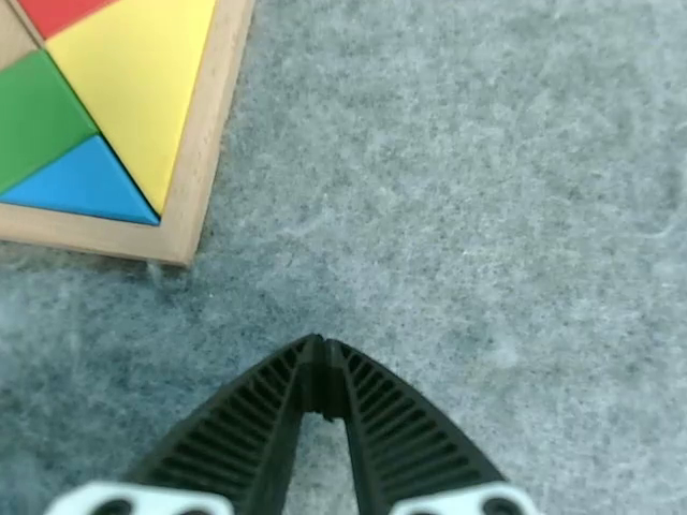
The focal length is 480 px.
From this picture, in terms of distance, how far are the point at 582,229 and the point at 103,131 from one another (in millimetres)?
148

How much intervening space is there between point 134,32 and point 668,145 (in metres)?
0.173

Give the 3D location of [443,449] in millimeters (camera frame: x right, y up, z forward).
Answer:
(16, -34, 87)

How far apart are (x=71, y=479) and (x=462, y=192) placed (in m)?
0.138

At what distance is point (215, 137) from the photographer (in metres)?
0.149

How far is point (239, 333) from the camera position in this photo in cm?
14.1

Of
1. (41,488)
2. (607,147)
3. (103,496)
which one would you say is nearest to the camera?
(103,496)

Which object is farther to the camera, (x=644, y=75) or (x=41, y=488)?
(x=644, y=75)

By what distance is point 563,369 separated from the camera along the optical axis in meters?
0.141

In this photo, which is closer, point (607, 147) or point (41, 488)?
point (41, 488)

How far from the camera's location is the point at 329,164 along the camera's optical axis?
6.00 inches

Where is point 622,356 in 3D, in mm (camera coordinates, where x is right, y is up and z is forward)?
(78, -29, 142)

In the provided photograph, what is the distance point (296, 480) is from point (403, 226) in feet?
0.257

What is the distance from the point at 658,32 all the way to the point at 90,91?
0.187 m

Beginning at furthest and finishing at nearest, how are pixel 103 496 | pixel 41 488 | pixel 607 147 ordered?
pixel 607 147 > pixel 41 488 > pixel 103 496

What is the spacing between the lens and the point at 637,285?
146 millimetres

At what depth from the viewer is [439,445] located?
87 mm

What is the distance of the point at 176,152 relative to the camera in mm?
145

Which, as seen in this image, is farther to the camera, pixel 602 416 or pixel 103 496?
pixel 602 416

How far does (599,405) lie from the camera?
0.139 metres

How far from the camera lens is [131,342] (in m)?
0.140

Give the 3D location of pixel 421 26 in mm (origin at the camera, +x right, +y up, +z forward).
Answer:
(22, 78, 164)

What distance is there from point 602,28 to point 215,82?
131 millimetres
